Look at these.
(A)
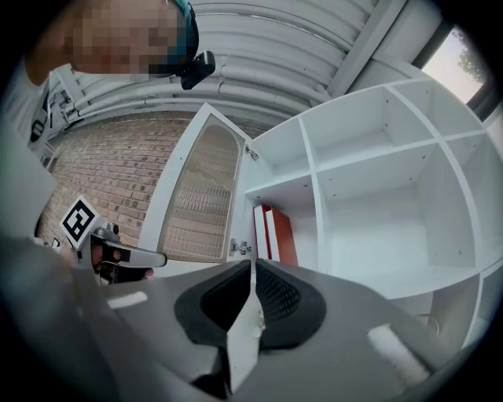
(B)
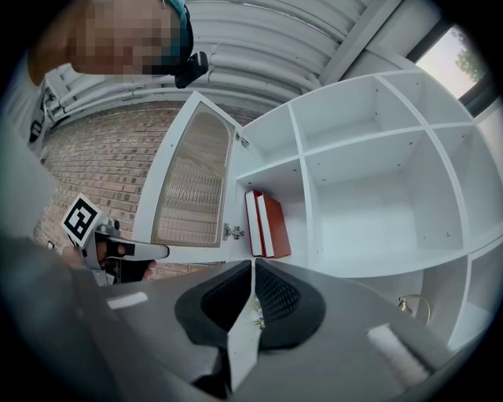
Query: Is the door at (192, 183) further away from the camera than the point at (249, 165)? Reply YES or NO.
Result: NO
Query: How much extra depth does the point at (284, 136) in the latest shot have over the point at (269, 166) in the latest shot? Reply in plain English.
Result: It's 205 millimeters deeper.
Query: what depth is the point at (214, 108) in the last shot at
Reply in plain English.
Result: I'd estimate 457 millimeters.
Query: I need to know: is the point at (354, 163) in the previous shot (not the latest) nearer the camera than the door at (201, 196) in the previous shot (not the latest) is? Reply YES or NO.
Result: YES
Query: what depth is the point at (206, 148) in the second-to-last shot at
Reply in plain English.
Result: Approximately 395 millimeters.
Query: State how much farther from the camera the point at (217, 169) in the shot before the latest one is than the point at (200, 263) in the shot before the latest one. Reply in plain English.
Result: It's 115 millimeters farther away.
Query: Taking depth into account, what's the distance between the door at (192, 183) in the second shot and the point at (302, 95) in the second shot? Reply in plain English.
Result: 561 millimeters or so.
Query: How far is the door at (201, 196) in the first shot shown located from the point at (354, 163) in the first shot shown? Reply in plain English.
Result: Best guess: 442 millimeters.
